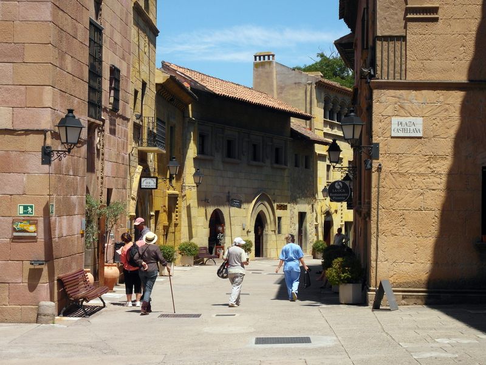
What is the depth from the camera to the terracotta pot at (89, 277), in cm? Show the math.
Edges: (87, 268), (92, 284)
Actual span parallel to the image plane ≈ 33.8 cm
Span in the image = √((92 - 87)² + (284 - 268)²) = 17 px
Focal length ≈ 790 px
Depth = focal length · actual span / span in the image = 790 · 33.8 / 17 = 1570.7 cm
